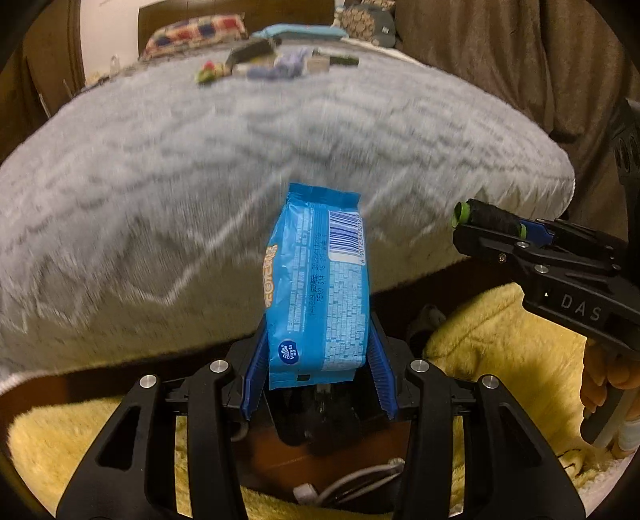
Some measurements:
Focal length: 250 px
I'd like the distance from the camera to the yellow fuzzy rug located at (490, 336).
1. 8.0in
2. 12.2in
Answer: 2
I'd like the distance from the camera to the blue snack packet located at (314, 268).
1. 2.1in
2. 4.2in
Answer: 2
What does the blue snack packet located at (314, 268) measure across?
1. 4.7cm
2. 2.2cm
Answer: 1
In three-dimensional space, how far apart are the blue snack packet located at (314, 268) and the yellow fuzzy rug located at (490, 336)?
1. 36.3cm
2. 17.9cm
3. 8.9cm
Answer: 1
